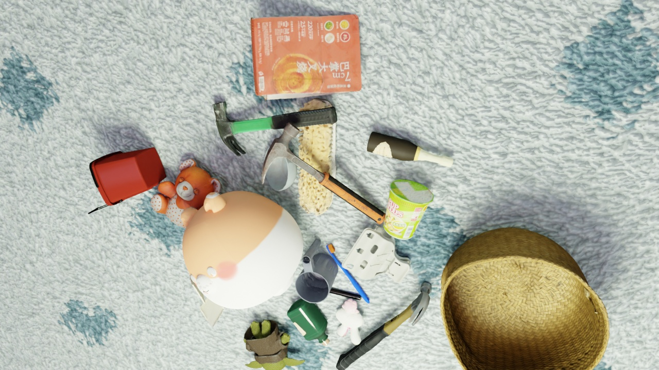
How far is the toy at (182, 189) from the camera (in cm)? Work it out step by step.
Edge pixels: (160, 213), (204, 170)
Actual size across the view: about 15.5 cm
Apparent size = sqrt((204 - 160)^2 + (213 - 170)^2) = 62 px
Focal length: about 470 px
Depth = focal length * actual size / apparent size = 470 * 15.5 / 62 = 117.5 cm
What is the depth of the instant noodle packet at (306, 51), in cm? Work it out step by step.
Edge pixels: (252, 56), (361, 57)
Actual size across the view: about 22.7 cm
Apparent size = sqrt((361 - 252)^2 + (57 - 56)^2) = 109 px
Depth = focal length * actual size / apparent size = 470 * 22.7 / 109 = 97.9 cm
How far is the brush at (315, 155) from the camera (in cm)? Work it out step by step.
Edge pixels: (317, 98), (316, 215)
Actual size across the view: about 26.6 cm
Apparent size = sqrt((317 - 316)^2 + (215 - 98)^2) = 117 px
Depth = focal length * actual size / apparent size = 470 * 26.6 / 117 = 106.9 cm
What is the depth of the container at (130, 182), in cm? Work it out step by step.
Edge pixels: (88, 212), (155, 149)
Actual size across the view: about 23.1 cm
Apparent size = sqrt((155 - 88)^2 + (212 - 149)^2) = 92 px
Depth = focal length * actual size / apparent size = 470 * 23.1 / 92 = 118.0 cm
